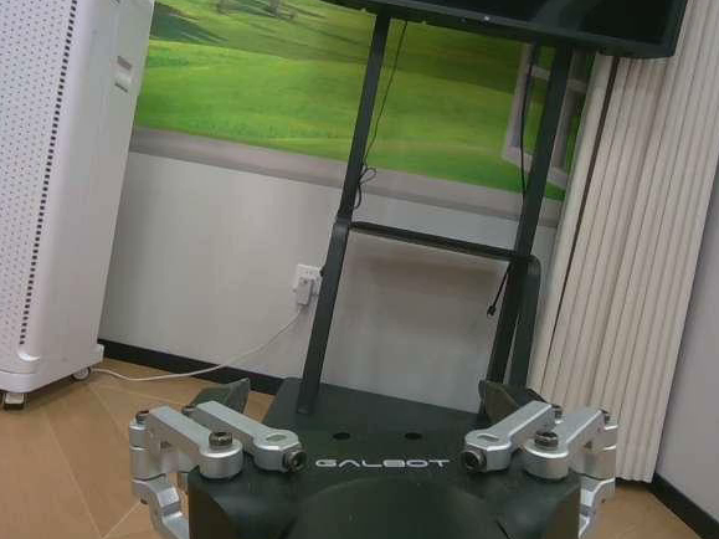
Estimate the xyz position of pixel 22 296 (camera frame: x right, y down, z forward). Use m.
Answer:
(-0.749, 0.060, 1.049)

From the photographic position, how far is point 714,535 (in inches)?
45.40

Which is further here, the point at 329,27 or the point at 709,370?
the point at 329,27

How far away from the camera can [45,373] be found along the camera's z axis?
3.684 feet

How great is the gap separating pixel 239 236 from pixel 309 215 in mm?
239

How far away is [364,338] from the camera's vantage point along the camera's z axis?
155.5 centimetres

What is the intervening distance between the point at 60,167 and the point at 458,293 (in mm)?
1128

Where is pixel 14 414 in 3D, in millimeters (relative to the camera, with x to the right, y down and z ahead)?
(-796, 334, 1081)

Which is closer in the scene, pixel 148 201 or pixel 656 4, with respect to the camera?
pixel 656 4

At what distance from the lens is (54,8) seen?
1.020m

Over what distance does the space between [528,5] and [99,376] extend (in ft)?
5.121

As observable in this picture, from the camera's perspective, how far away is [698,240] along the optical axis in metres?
1.356

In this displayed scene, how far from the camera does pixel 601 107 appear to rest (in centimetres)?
136.5

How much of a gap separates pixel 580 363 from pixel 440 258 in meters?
0.495

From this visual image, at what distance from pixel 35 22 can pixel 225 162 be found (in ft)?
2.029

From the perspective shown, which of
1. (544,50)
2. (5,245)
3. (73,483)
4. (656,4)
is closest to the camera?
(73,483)

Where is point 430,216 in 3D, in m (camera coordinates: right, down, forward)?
(0.219, -0.163, 1.530)

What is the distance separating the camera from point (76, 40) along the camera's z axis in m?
1.033

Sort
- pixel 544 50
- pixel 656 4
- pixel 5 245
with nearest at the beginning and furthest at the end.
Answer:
pixel 5 245 < pixel 656 4 < pixel 544 50

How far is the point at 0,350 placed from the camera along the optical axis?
3.467 ft

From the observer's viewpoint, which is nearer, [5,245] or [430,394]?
[5,245]

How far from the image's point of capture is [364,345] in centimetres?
155.6

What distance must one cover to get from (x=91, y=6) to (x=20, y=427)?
3.066 ft
